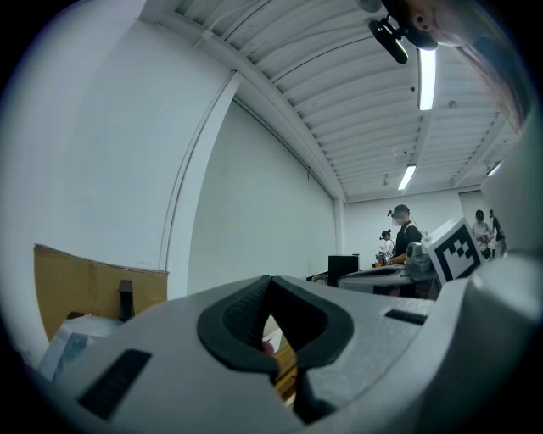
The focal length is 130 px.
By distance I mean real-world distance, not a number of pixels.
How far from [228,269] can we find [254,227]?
1.390 ft

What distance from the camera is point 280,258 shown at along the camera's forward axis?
54.28 inches

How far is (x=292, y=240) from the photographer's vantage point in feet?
5.29

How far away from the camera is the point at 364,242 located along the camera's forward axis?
11.981ft

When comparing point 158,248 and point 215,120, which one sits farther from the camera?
point 215,120

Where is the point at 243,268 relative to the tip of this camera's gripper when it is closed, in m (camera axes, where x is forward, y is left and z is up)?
(0.870, 0.233, -0.386)

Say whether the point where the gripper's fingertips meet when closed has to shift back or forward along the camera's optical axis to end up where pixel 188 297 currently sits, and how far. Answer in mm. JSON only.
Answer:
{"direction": "back", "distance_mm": 45}

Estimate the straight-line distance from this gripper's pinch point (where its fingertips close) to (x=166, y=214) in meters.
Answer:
0.60

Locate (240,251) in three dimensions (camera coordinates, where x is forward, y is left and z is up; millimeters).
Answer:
(984, 242, -296)

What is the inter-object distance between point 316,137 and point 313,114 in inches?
20.94

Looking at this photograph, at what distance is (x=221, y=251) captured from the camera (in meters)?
0.85

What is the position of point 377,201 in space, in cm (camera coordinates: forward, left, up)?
(378.6, -382.0, 47.8)

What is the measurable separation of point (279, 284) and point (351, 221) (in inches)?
192.24

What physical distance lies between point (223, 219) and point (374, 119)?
257.0cm

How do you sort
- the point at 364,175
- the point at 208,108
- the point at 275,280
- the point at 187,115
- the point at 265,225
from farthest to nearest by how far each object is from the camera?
1. the point at 364,175
2. the point at 265,225
3. the point at 208,108
4. the point at 187,115
5. the point at 275,280

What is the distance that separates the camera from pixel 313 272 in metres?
2.05

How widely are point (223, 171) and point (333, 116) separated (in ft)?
6.17

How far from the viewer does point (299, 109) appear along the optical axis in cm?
152.2

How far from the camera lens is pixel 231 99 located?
792mm

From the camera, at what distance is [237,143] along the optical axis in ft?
3.57

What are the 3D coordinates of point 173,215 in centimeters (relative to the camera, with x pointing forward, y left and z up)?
(49.4, 43.8, -0.5)

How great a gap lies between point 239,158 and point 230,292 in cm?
118.7

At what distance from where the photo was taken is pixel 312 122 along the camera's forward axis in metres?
1.75

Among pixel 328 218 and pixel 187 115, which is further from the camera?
pixel 328 218

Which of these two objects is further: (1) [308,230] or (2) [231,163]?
(1) [308,230]

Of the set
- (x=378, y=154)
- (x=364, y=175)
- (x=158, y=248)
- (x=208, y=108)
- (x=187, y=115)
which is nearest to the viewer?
(x=158, y=248)

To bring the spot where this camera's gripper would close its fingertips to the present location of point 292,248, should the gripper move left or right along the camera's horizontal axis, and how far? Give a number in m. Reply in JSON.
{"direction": "right", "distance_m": 0.268}
